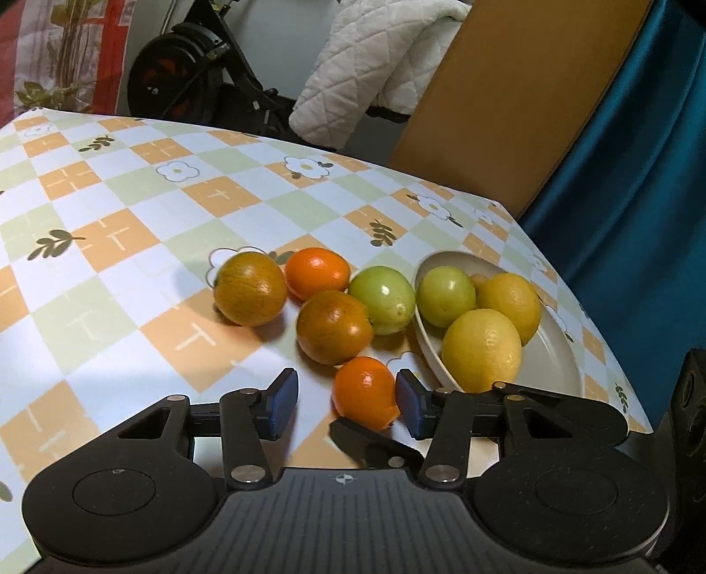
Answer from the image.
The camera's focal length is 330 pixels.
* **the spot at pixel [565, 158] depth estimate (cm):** 52.6
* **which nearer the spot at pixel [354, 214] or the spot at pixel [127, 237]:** spot at pixel [127, 237]
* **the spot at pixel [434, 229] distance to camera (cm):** 38.3
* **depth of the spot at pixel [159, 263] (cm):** 19.6
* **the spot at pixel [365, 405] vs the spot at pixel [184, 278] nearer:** spot at pixel [365, 405]
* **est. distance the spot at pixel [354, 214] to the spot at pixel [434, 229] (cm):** 11.0
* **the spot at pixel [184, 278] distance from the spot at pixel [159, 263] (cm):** 2.3
